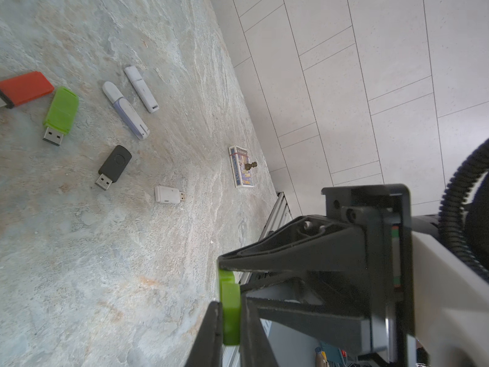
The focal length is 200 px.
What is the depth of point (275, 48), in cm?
57.1
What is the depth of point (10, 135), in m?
0.156
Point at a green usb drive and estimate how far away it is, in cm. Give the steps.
Pixel: (62, 112)
Edge pixels: (50, 142), (71, 90)
Span in the image = √((71 - 50)² + (142 - 90)²) = 56 px
True span ≈ 5.2 cm
Distance from the camera = focal length · true span / span in the image = 200 · 5.2 / 56 = 18.6 cm
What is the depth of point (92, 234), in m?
0.191
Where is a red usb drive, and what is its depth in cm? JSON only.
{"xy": [19, 89], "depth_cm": 16.1}
